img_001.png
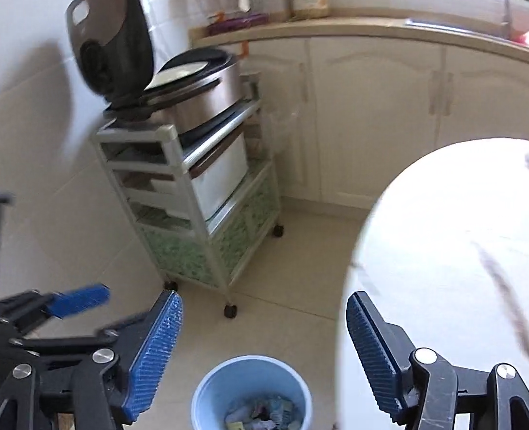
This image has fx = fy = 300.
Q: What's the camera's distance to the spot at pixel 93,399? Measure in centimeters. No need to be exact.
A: around 6 cm
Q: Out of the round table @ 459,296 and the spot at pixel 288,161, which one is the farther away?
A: the spot at pixel 288,161
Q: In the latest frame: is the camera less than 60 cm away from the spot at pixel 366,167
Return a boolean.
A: false
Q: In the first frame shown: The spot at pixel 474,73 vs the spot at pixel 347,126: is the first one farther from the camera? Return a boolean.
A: false
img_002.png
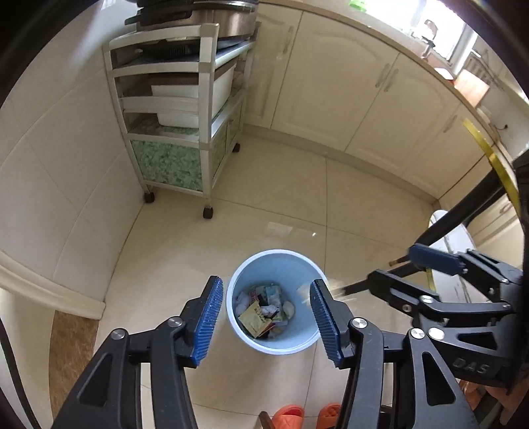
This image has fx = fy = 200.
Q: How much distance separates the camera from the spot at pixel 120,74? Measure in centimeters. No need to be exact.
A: around 40 cm
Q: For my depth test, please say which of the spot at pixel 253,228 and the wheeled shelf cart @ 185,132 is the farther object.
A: the spot at pixel 253,228
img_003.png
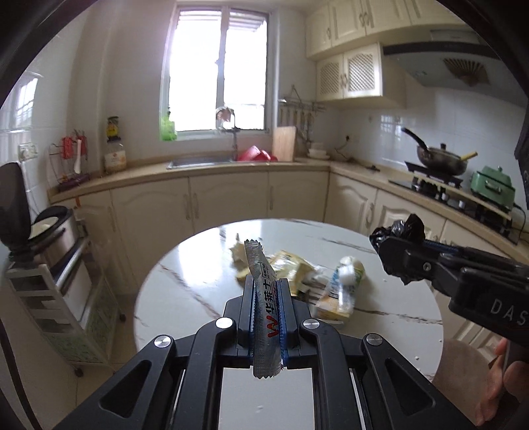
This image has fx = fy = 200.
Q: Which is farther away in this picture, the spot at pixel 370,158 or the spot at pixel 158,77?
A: the spot at pixel 370,158
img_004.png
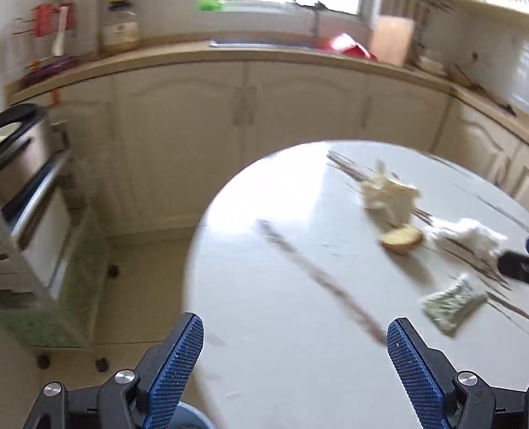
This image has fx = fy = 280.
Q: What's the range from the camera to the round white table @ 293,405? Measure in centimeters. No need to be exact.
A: around 19 cm
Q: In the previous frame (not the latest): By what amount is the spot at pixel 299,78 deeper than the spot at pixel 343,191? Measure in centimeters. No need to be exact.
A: around 23 cm
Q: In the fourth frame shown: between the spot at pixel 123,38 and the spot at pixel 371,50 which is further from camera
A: the spot at pixel 371,50
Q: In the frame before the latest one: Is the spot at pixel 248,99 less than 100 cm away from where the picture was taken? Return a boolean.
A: false
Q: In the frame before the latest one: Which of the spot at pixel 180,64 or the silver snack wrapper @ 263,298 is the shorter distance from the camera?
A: the silver snack wrapper @ 263,298
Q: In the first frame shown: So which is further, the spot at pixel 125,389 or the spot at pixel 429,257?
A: the spot at pixel 429,257
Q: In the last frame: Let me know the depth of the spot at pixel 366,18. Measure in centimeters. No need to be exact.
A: around 139 cm
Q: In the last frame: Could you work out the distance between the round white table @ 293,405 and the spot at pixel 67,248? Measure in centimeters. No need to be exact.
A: around 93 cm
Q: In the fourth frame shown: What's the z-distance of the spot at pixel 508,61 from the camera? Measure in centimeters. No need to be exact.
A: around 112 cm
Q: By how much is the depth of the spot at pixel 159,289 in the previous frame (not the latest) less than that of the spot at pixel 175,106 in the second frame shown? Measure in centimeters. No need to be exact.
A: 16 cm
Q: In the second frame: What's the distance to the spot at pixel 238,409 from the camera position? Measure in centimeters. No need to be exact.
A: around 56 cm
